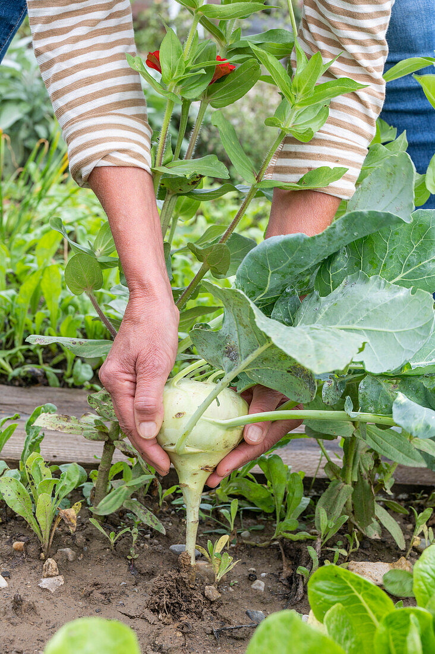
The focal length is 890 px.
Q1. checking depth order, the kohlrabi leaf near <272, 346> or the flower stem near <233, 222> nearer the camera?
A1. kohlrabi leaf

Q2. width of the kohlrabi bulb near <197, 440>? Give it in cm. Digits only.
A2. 7.7

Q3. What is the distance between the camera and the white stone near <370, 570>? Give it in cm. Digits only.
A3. 90.0

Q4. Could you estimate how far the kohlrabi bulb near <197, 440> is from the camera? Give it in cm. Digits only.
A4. 83.5

